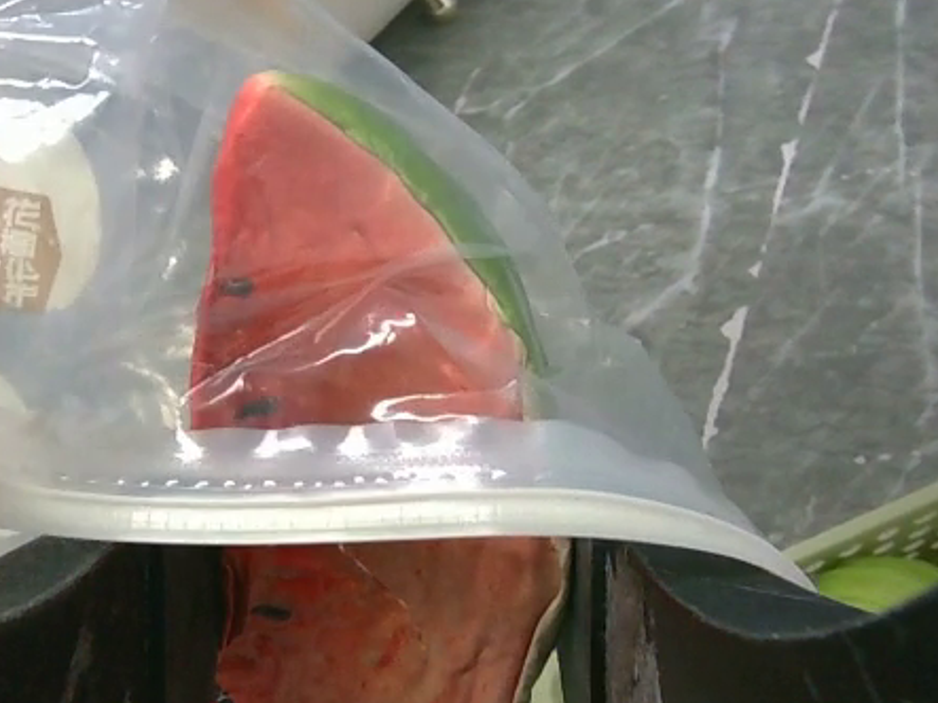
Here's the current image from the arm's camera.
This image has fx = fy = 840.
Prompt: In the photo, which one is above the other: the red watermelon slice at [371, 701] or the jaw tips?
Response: The jaw tips appear above the red watermelon slice at [371, 701] in the photo.

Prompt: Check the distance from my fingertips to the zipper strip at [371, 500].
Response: The gap is 41 millimetres.

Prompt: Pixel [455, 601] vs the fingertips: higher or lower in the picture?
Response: In the picture, pixel [455, 601] appears lower than the fingertips.

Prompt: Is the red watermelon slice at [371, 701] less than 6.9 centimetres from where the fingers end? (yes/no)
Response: Yes.

